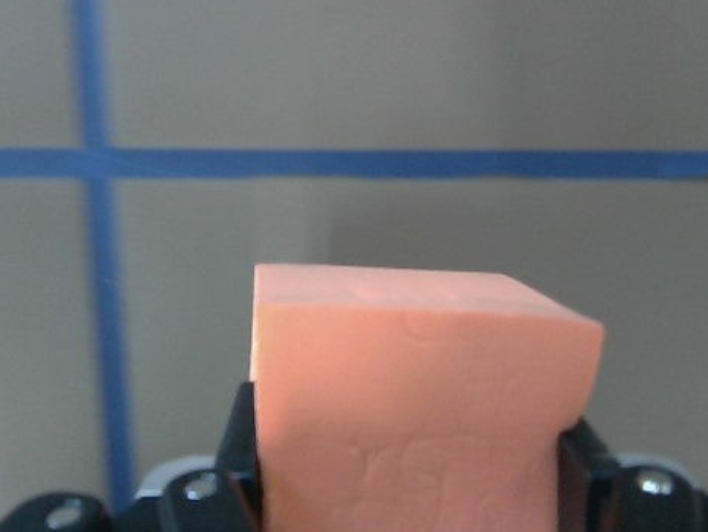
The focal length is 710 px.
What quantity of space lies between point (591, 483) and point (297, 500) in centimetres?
5.0

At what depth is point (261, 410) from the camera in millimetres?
125

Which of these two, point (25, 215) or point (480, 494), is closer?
point (480, 494)

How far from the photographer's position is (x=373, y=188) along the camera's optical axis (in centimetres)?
22.3

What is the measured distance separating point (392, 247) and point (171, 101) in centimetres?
8.1

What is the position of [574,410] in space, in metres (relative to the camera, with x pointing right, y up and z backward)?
(0.041, -0.027, -0.132)

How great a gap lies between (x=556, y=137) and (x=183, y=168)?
119 millimetres

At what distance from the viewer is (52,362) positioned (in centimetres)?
21.7

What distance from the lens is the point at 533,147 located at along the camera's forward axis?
0.228 m

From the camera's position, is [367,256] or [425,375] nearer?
[425,375]

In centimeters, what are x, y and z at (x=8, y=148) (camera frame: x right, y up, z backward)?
(-10.4, 3.5, -21.2)

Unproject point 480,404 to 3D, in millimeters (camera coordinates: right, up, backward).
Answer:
(23, -25, -130)

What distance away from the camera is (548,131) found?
0.750 ft

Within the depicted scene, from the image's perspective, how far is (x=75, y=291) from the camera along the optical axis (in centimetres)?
21.6

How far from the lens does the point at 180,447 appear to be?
0.725ft

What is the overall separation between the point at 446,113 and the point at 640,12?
7.3 centimetres

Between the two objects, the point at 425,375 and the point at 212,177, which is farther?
the point at 212,177

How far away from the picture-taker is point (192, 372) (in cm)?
22.0

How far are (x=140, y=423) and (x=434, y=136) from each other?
128mm

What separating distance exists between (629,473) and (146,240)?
0.505ft

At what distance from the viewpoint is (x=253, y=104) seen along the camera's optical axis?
0.718 ft
